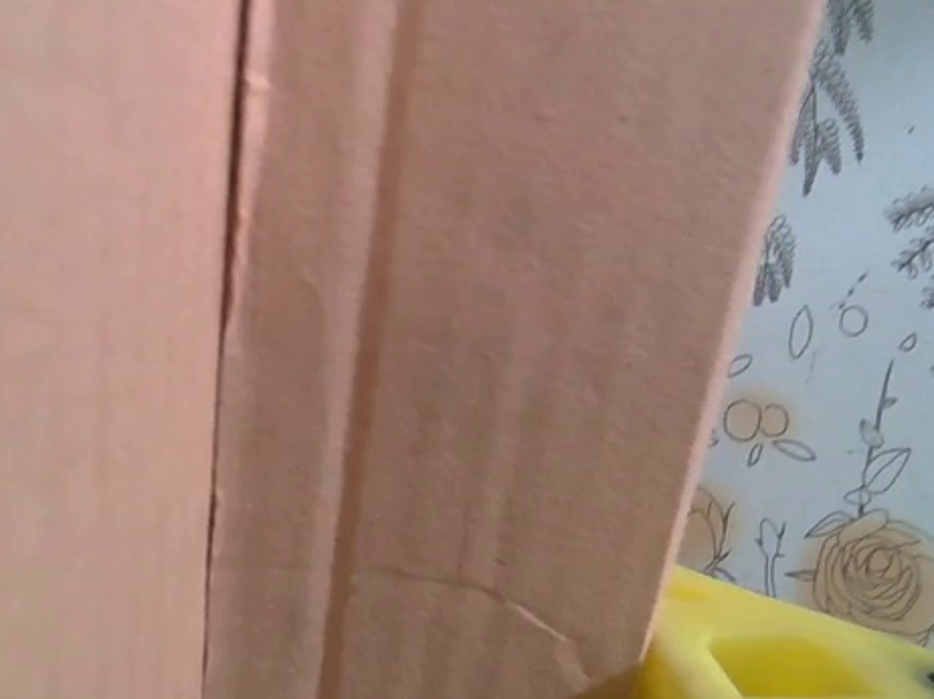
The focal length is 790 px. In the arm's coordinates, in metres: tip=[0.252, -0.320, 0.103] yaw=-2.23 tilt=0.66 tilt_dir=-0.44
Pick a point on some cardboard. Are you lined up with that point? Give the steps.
Cardboard: at (348, 287)
Where the gripper would land, going straight down: (410, 596)
Offset right in the picture ≈ 0.002 m
Offset up in the picture ≈ 0.029 m
Picture right, in the arm's axes = (cos(yaw), sin(yaw)) = (cos(-2.23), sin(-2.23)) = (-0.612, -0.790)
Picture up, in the arm's axes = (-sin(yaw), cos(yaw)) = (0.790, -0.612)
Move = offset right × picture right + offset up × picture up = 0.002 × (-0.612, -0.790) + 0.029 × (0.790, -0.612) = (0.022, -0.019) m
Goal = tip + move = (0.252, -0.320) + (0.022, -0.019) = (0.274, -0.339) m
Length of the move = √(0.022² + (-0.019)²) = 0.029 m
Lined up (within 0.02 m)? 0.029 ≥ 0.02, so no
